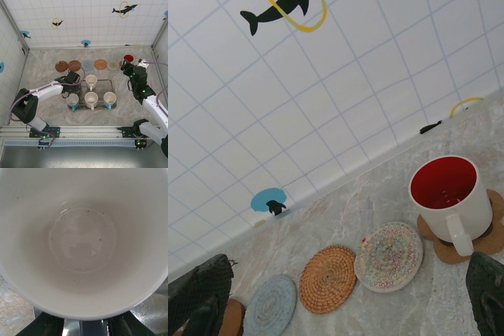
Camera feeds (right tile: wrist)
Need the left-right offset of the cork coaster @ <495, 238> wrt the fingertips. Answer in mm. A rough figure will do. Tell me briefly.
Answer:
Looks like 179 mm right.
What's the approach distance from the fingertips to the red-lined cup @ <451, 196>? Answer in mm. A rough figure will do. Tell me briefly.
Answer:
Still 264 mm.
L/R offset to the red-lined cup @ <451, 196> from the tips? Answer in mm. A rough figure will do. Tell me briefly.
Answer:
149 mm right to line up with the red-lined cup @ <451, 196>.
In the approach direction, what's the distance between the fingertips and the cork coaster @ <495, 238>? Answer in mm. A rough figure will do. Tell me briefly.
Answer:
Estimated 191 mm.
